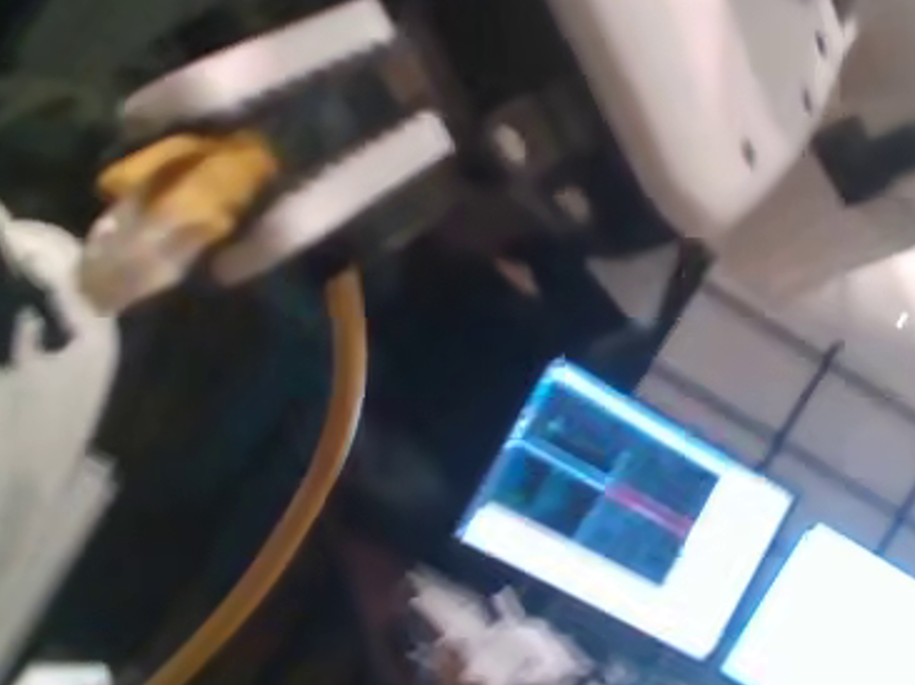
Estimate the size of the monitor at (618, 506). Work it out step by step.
Real size ≈ 44.3 cm
Opposite edges: (504, 446), (752, 577)
Size in the image = √((752 − 504)² + (577 − 446)²) = 280 px
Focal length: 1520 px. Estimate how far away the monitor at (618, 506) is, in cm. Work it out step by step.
Depth = focal length × real size / size in the image = 1520 × 44.3 / 280 = 240.5 cm
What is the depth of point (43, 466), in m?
1.21
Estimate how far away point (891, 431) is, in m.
2.56
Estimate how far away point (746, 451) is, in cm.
252.7
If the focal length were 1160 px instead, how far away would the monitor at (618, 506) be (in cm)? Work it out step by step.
Depth = focal length × real size / size in the image = 1160 × 44.3 / 280 = 183.5 cm
